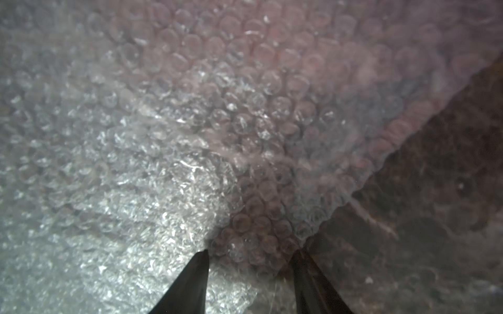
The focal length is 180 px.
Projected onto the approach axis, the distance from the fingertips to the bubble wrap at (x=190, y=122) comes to 2.5 centimeters.
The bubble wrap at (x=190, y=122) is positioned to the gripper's left.
